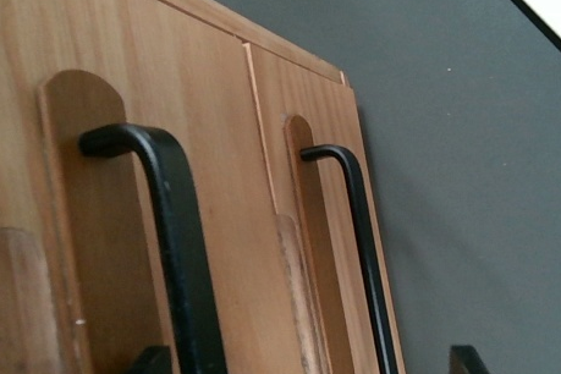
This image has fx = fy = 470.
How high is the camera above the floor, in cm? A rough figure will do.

38 centimeters

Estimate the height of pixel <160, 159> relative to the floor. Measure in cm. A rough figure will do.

28 centimeters

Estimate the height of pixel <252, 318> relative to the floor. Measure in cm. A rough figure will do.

21 centimeters

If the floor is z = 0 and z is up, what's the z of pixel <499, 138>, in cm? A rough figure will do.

0 centimeters

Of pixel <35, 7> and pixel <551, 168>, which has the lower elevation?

pixel <551, 168>

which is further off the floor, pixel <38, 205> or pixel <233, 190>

pixel <38, 205>

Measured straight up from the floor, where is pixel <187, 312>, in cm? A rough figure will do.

28 centimeters

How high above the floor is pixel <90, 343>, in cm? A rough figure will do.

29 centimeters

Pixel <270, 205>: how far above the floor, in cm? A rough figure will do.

17 centimeters

